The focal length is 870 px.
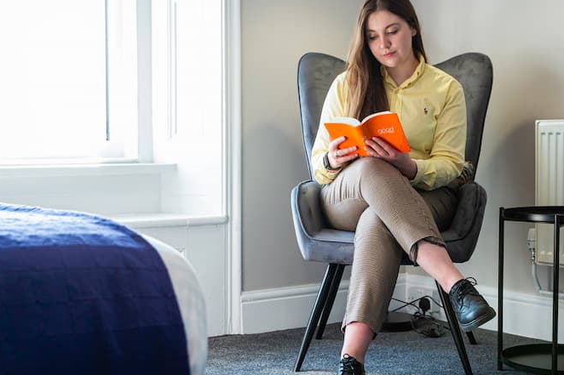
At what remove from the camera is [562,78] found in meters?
2.81

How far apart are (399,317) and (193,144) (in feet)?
3.20

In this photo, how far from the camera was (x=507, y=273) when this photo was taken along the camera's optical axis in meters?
3.04

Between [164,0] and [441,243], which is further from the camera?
[164,0]

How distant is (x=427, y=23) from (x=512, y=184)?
2.42 feet

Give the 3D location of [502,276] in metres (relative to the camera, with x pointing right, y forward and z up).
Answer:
(0.62, 2.43, -0.25)

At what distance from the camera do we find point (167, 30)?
126 inches

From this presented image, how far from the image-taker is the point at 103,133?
130 inches

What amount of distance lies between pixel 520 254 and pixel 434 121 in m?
0.71

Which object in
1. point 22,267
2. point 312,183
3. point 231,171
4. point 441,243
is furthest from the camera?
point 231,171

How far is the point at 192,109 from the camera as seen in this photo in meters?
3.15

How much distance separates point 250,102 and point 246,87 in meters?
0.06

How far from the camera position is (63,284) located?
0.85 metres

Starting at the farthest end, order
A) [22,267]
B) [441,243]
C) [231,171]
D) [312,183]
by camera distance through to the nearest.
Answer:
[231,171] > [312,183] > [441,243] > [22,267]

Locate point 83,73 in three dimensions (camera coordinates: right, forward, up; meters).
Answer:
(-0.74, 3.25, 0.42)

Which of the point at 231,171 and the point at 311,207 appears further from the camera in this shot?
the point at 231,171

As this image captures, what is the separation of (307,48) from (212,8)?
15.0 inches

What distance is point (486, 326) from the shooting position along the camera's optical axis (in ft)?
10.1

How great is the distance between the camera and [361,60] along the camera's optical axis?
8.47 ft

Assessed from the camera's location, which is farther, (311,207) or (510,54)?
(510,54)

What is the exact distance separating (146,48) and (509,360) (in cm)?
178

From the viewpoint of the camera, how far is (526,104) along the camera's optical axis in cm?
293

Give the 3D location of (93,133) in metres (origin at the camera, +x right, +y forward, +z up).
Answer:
(-0.71, 3.28, 0.20)
